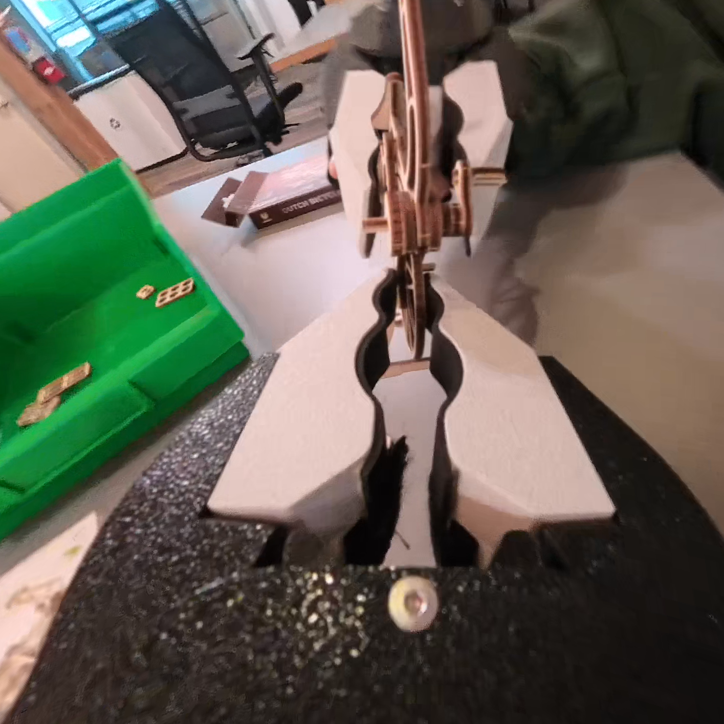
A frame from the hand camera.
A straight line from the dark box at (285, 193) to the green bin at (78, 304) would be 24.8 cm long.
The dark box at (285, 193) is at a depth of 41.7 cm.
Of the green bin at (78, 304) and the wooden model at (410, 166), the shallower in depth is the wooden model.
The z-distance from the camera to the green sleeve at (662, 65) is 22.3 cm.
